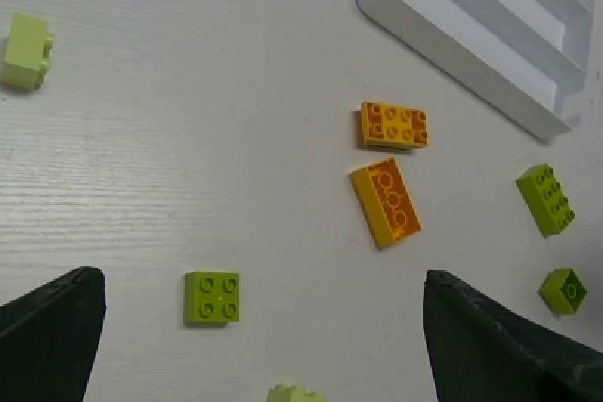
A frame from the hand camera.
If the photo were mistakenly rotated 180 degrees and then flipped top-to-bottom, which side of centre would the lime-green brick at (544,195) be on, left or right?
left
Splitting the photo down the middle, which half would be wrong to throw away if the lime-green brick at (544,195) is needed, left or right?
right
